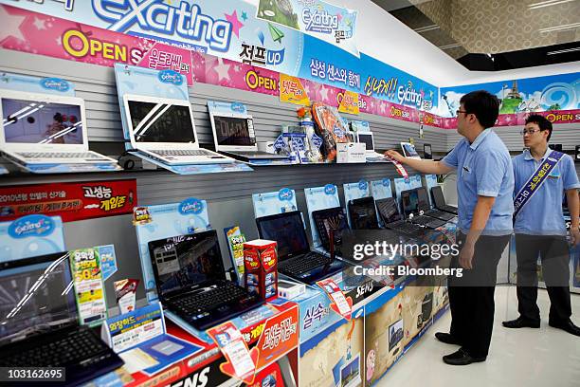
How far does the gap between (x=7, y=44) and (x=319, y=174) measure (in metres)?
2.06

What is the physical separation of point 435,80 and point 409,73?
1.00 meters

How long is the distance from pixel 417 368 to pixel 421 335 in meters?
0.45

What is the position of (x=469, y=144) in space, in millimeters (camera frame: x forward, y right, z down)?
(2660, 1338, -364)

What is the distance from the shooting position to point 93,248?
1341 mm

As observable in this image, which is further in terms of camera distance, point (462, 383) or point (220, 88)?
point (462, 383)

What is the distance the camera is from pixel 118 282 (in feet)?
4.56

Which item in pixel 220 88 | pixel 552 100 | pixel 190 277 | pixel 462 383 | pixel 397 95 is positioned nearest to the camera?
pixel 190 277

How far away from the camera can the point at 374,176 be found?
12.2 feet

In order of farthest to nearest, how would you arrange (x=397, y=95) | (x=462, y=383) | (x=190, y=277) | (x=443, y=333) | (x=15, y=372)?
(x=397, y=95) → (x=443, y=333) → (x=462, y=383) → (x=190, y=277) → (x=15, y=372)

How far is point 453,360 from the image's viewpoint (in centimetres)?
275

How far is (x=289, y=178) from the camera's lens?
8.61 ft

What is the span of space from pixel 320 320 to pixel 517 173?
2.59 metres

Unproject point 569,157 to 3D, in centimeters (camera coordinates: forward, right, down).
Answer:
(317, 248, -32)

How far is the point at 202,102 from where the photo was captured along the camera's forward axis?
6.54 feet

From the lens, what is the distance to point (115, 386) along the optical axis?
1049 mm

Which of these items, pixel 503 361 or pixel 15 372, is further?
pixel 503 361

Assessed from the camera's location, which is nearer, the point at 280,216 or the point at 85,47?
the point at 85,47

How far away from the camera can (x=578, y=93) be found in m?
5.46

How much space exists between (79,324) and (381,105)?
3.32 m

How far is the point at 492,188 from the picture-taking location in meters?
2.33

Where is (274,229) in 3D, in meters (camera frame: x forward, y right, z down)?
(2.12, -0.09, 0.21)

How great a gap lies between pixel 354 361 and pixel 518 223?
219 centimetres
